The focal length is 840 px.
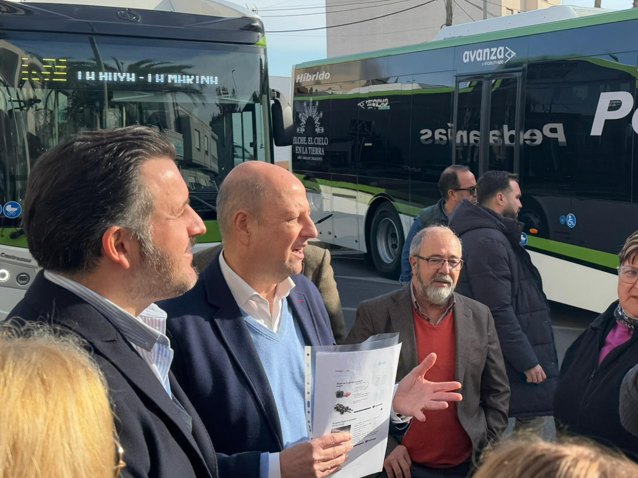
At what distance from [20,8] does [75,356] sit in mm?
6177

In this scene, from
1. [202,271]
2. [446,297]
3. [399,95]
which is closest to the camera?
[202,271]

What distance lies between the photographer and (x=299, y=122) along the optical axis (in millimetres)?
15778

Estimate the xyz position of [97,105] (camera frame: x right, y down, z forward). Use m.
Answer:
(-1.79, -1.10, 7.11)

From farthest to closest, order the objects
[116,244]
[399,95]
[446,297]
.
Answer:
[399,95] > [446,297] > [116,244]

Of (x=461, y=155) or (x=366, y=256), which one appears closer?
(x=461, y=155)

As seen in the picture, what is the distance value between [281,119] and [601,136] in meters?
3.21

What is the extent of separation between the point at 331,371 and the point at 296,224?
522mm

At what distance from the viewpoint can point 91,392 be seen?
142 cm

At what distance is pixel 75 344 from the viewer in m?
1.65

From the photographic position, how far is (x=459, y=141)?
10706 millimetres

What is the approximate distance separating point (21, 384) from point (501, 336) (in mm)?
3325

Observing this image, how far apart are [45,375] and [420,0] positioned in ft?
164

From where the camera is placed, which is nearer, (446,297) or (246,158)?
(446,297)

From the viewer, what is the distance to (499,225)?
4712 millimetres

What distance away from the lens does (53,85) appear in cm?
698

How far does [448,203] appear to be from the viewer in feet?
20.8

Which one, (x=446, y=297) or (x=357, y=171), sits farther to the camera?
(x=357, y=171)

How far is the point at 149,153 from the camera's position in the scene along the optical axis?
218cm

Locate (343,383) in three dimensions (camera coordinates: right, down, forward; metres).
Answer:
(0.08, 0.41, 2.44)

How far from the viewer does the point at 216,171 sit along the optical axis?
7.51 m

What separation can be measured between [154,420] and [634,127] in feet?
22.9

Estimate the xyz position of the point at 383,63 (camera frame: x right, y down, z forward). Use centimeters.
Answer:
(100, -273, 1288)
